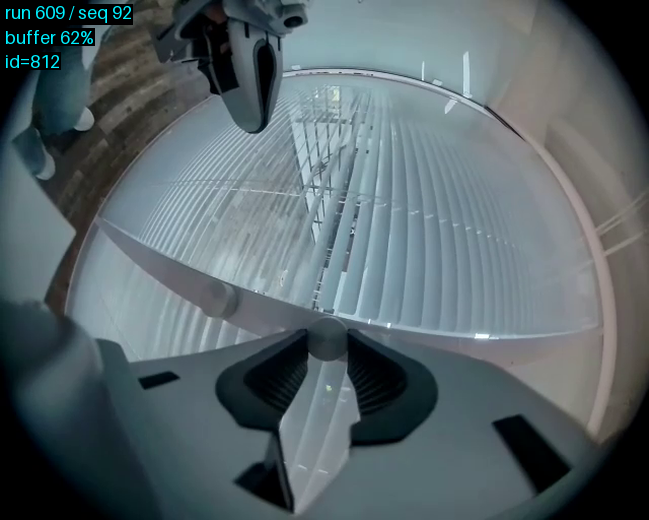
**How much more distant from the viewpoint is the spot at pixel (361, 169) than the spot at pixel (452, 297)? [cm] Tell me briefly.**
by 8.3cm

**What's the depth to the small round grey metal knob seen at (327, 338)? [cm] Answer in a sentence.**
Its depth is about 11.2cm.

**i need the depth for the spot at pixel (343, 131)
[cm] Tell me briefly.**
Approximately 29.0cm.

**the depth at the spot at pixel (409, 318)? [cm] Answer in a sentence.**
I'd estimate 14.4cm.

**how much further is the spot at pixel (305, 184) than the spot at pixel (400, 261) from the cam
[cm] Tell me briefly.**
Something like 5.9cm.

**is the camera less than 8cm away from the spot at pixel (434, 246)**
no

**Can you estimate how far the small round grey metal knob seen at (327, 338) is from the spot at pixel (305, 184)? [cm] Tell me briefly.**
Close to 21.6cm.

